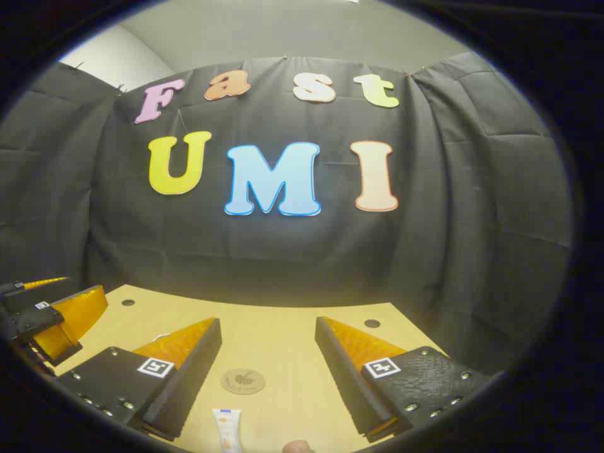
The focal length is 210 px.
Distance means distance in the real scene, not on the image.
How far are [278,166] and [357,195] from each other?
318mm

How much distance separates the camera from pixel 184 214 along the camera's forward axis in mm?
707

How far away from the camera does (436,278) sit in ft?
2.241

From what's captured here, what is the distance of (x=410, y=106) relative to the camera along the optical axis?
0.705 meters

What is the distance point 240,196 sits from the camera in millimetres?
724

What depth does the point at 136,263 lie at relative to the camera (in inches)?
26.73

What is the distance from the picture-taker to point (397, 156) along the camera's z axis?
28.52 inches

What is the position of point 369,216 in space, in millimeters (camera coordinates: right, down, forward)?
(253, -42, 727)

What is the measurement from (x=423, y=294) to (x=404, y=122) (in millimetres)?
833

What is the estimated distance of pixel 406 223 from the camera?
2.340 ft

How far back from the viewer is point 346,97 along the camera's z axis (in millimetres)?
729

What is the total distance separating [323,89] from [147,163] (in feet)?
2.968

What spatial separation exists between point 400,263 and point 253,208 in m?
0.612

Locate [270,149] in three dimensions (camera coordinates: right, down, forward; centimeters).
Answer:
(-11.5, -34.0, 72.9)

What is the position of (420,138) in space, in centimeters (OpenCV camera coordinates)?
(53.5, -43.1, 70.0)

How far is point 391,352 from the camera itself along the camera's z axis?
82mm

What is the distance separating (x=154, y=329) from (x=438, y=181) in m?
1.163

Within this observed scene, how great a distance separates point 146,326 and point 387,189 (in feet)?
3.144
